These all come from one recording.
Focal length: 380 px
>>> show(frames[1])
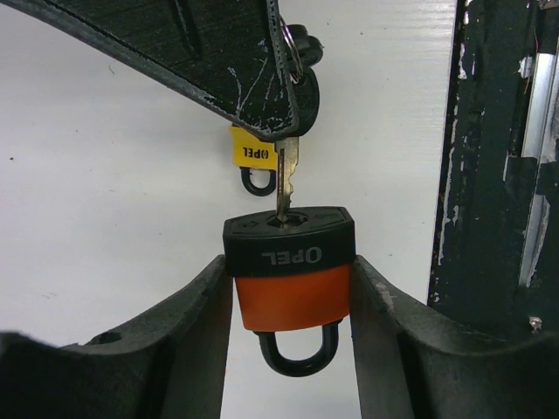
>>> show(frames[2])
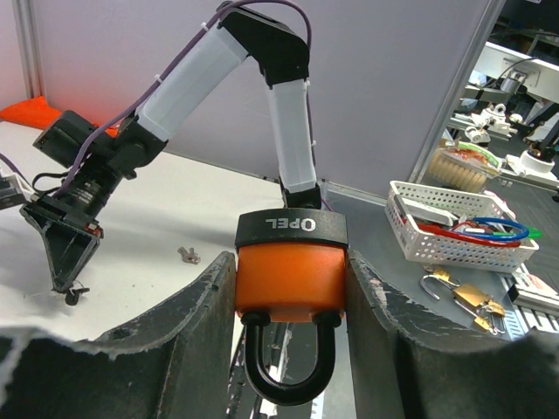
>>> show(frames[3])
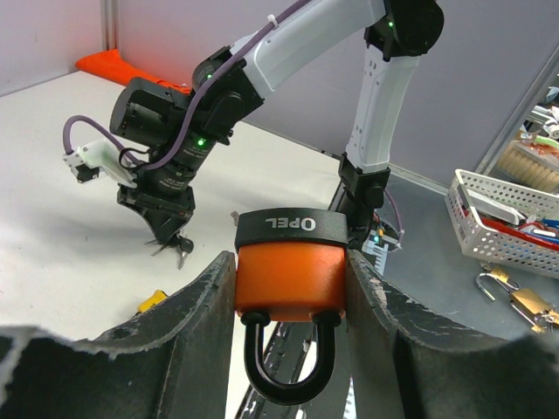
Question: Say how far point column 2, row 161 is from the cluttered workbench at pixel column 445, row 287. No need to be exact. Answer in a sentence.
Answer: Taking depth into account, point column 2, row 161 and the cluttered workbench at pixel column 445, row 287 are 79 cm apart.

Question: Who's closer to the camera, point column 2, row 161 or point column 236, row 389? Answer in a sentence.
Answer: In the depth comparison of point column 2, row 161 and point column 236, row 389, the closer one is point column 236, row 389.

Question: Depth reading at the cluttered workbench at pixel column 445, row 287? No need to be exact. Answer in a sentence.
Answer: In this image, the depth of the cluttered workbench at pixel column 445, row 287 is roughly 65 cm.

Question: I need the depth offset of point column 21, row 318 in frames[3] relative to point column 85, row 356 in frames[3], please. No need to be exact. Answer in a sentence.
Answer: The depth of point column 21, row 318 in frames[3] minus the depth of point column 85, row 356 in frames[3] comes out to 41 cm.

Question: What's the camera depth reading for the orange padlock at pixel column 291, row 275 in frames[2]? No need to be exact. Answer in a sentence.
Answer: Relative to the camera, the orange padlock at pixel column 291, row 275 in frames[2] sits at a depth of 14 cm.

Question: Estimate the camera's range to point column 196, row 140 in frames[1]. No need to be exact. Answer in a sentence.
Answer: Point column 196, row 140 in frames[1] lies at roughly 36 cm from the camera.

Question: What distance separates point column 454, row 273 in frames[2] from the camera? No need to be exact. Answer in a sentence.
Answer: From where the picture was taken, point column 454, row 273 in frames[2] is about 78 cm away.

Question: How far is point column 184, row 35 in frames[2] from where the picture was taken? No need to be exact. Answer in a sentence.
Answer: Point column 184, row 35 in frames[2] lies at roughly 89 cm from the camera.

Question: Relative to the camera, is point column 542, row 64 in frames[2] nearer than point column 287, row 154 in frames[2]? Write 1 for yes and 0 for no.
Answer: 0

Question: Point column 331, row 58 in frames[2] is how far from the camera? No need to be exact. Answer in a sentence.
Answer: The distance from the camera to point column 331, row 58 in frames[2] comes out to 85 cm.

